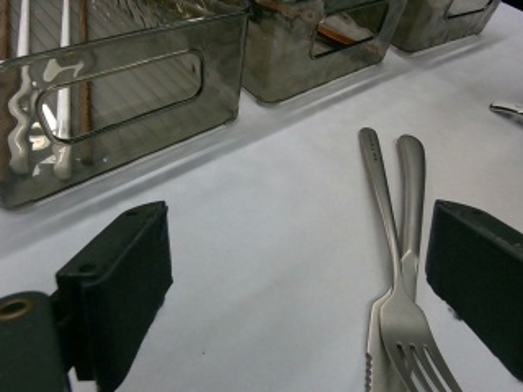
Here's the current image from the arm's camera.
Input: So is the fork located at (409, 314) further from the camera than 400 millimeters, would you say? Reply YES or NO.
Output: NO
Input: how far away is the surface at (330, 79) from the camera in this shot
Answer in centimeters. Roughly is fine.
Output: Its depth is about 29 centimeters.
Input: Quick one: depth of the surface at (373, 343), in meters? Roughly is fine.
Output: Its depth is about 0.16 meters.
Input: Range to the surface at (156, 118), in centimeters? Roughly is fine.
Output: I'd estimate 20 centimeters.
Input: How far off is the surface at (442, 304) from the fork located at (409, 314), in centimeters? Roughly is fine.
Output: Somewhere around 2 centimeters.
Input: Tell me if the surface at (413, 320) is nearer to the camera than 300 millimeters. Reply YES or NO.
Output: YES
